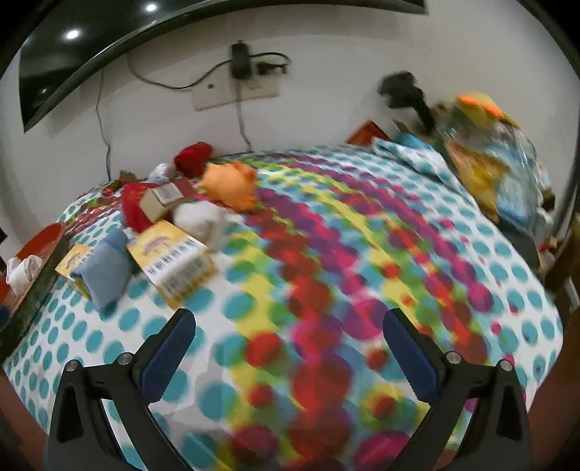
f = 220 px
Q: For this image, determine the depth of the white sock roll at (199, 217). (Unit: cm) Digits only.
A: 18.8
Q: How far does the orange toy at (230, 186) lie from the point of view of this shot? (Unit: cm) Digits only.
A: 23.0
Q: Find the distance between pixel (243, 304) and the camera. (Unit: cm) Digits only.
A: 15.4
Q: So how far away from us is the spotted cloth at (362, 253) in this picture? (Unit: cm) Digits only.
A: 18.1
